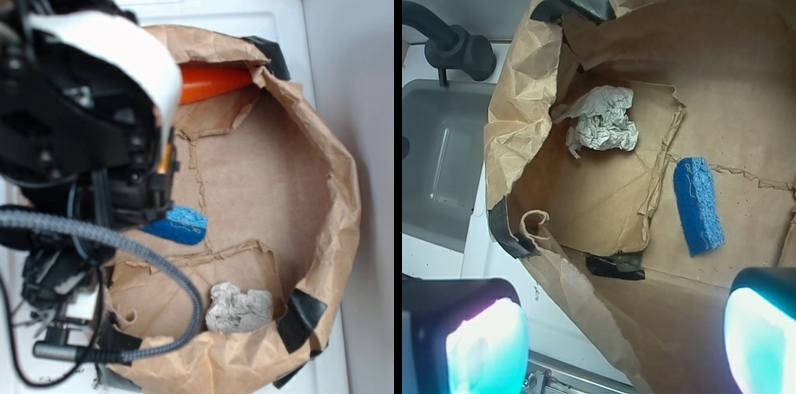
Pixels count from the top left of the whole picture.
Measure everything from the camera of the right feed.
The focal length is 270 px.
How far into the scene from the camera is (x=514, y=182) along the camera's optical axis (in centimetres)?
11.9

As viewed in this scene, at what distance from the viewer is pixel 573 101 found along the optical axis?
21.9 centimetres

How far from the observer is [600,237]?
0.750 ft

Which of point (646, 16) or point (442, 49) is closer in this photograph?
point (646, 16)

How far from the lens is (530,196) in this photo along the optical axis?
0.22 metres

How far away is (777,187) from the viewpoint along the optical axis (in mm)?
197

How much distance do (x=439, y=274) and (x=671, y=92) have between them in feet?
0.99

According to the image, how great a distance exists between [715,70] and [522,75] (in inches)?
6.00

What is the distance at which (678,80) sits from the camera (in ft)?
0.71

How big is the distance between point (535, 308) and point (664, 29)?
250 mm

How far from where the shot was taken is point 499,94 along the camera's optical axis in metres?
0.14

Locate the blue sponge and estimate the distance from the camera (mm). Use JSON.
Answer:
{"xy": [697, 204], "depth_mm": 188}

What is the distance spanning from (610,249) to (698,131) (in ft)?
0.40

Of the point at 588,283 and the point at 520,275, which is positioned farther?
the point at 520,275

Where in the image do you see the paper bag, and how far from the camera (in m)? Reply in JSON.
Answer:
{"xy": [517, 98], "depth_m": 0.138}

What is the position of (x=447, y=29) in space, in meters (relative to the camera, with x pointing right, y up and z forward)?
(-0.141, 0.155, 0.242)

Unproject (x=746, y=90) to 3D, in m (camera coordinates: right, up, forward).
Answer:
(0.116, 0.084, 0.205)

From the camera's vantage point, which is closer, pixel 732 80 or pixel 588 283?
pixel 588 283

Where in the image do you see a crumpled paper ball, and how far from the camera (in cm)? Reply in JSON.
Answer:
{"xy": [600, 119], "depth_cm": 20.9}

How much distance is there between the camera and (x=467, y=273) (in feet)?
0.86
